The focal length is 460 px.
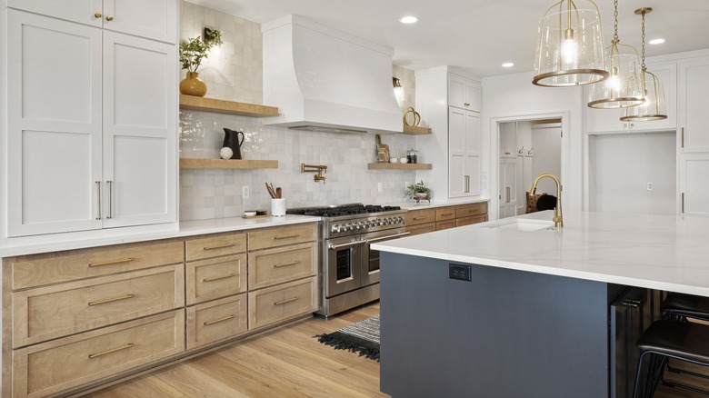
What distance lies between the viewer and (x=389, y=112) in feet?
16.3

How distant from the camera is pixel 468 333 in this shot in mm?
2127

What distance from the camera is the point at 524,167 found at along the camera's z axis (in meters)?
7.80

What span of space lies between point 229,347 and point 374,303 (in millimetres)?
1624

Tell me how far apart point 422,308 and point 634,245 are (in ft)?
3.59

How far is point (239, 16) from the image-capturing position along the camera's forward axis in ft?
13.2

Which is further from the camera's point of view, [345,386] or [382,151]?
[382,151]

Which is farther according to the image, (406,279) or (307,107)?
(307,107)

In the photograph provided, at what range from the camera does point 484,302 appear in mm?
2082

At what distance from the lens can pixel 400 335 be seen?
7.73ft

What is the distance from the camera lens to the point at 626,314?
1.92m

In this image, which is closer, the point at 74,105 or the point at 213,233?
the point at 74,105

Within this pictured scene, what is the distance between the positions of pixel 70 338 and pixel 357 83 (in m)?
3.25

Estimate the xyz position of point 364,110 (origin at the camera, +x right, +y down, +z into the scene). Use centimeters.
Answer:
(9, -88, 459)

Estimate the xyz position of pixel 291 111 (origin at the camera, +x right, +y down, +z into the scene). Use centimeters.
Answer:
(-54, -75, 398)

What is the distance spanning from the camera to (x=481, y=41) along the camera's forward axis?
191 inches

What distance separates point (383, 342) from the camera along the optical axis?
2.42 meters

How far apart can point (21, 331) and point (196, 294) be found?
0.98 metres

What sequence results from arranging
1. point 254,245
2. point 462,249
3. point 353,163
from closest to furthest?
point 462,249, point 254,245, point 353,163

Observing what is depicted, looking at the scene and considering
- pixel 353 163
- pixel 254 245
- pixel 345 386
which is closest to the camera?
pixel 345 386

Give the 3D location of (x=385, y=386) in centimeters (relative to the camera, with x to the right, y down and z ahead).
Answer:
(16, 98, 242)

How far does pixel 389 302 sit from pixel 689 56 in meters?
5.01

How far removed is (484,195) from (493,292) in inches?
191
